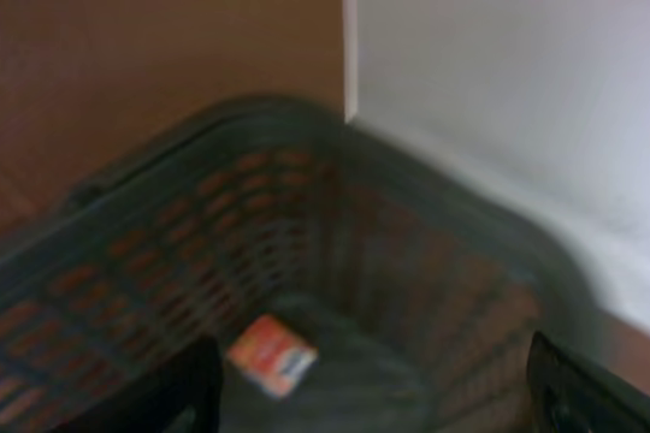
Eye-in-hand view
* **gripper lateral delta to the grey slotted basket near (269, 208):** 10.2 centimeters left
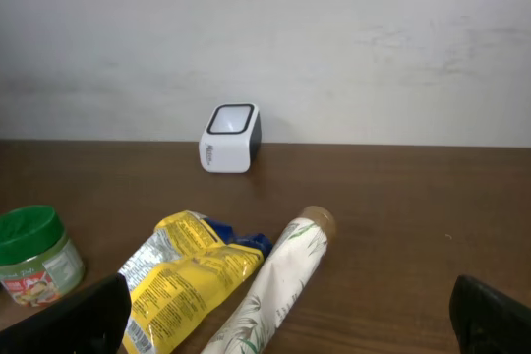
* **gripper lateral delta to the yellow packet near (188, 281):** 9.2 centimeters left
